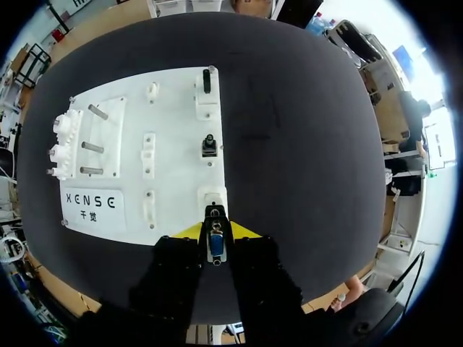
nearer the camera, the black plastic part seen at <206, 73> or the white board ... The black plastic part
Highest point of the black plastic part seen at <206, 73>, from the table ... 0.06 m
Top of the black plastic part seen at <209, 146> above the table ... 0.03 m
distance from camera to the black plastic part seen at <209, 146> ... 0.17 m
